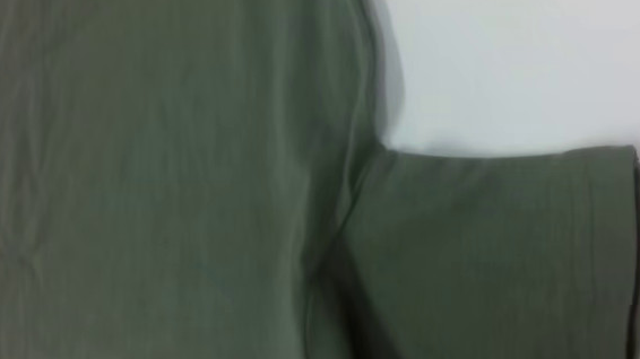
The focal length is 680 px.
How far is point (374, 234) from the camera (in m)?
0.251
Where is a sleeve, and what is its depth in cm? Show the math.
Location: (485, 273)
Endpoints: (347, 316), (632, 316)
Size in the image = 632 - 347 = 285 px
True size: about 9.5 cm
Depth = focal length * true size / size in the image = 680 * 9.5 / 285 = 22.7 cm
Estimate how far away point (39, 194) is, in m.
0.412
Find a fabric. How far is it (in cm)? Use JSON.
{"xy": [209, 288], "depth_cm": 30.4}
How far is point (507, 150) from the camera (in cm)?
23.2
